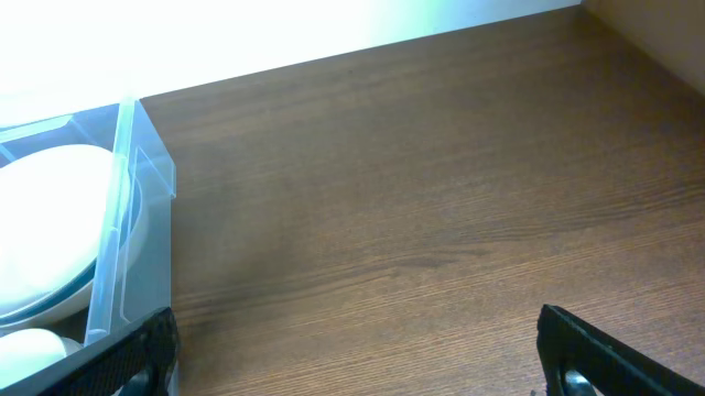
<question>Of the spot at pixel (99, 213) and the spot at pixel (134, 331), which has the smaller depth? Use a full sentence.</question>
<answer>Comparing how far the spot at pixel (99, 213) and the spot at pixel (134, 331) are from the camera, the nearer is the spot at pixel (134, 331).</answer>
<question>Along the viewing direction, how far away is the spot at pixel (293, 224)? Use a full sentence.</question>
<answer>Relative to the camera, the spot at pixel (293, 224) sits at a depth of 418 millimeters.</answer>
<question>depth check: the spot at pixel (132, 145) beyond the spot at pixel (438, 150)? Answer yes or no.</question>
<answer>no</answer>
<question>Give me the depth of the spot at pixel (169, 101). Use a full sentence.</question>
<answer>From where the picture was taken, the spot at pixel (169, 101) is about 585 millimeters away.</answer>
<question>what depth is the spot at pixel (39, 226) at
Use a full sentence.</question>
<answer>The distance between the lens and the spot at pixel (39, 226) is 413 millimeters.</answer>
